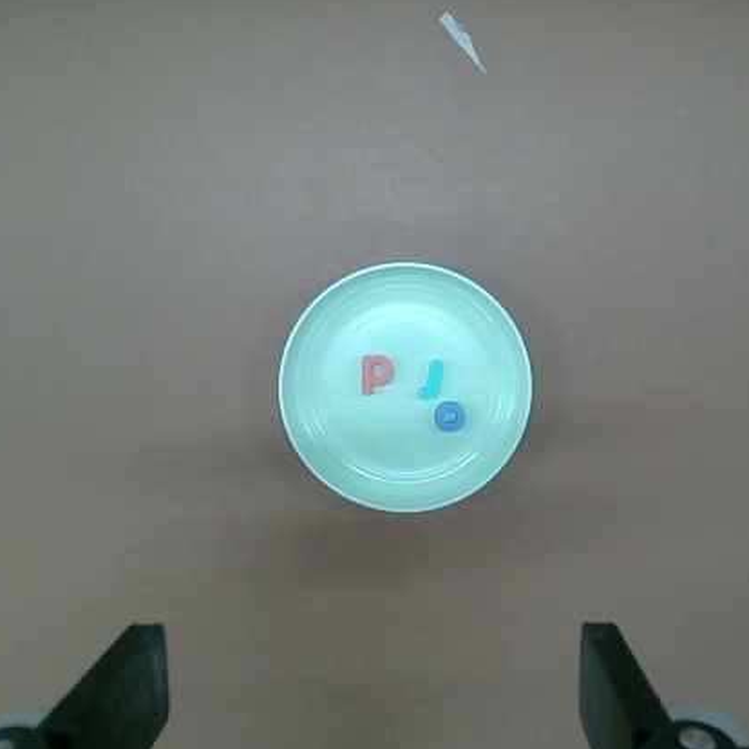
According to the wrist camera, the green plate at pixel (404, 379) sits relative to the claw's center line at 0.9 inches up.
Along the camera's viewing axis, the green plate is 22.2 inches out.
